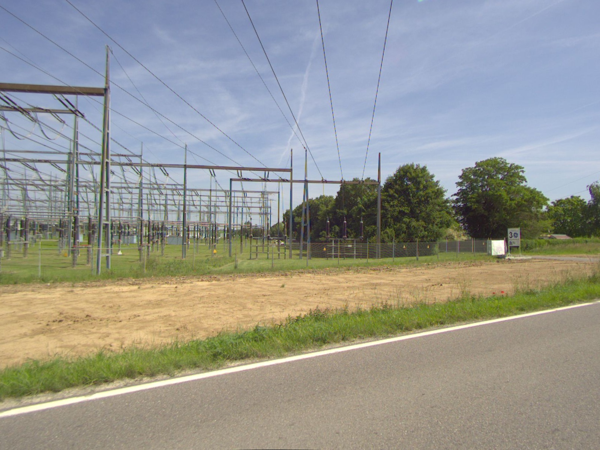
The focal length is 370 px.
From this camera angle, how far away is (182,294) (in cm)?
1227

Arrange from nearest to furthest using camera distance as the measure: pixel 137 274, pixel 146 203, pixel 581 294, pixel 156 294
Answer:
1. pixel 581 294
2. pixel 156 294
3. pixel 137 274
4. pixel 146 203

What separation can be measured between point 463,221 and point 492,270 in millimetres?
41212

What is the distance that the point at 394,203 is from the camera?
5272 centimetres

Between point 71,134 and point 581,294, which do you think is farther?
point 71,134

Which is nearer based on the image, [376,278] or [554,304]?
[554,304]

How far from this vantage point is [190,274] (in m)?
20.0

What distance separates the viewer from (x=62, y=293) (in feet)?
44.6

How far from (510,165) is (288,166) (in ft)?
112

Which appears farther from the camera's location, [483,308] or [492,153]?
[492,153]

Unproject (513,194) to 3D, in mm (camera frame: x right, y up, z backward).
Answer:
(33087, 4547, -59568)

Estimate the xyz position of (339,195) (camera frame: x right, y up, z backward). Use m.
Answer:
(8.11, 5.91, -77.96)

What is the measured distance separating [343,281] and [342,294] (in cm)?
410

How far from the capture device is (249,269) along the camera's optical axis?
72.6 feet

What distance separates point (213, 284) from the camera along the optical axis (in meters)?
15.5

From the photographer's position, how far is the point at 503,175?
2277 inches

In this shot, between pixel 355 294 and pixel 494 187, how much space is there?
49.3m

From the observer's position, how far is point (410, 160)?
55245 millimetres

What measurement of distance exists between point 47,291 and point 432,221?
45788mm

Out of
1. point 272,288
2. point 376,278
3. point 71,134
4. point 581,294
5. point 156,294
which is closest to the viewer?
point 581,294

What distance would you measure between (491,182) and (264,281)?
4844cm

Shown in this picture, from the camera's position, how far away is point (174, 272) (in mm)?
20644

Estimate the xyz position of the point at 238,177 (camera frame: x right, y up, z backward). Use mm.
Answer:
(-7415, 5416, -43973)
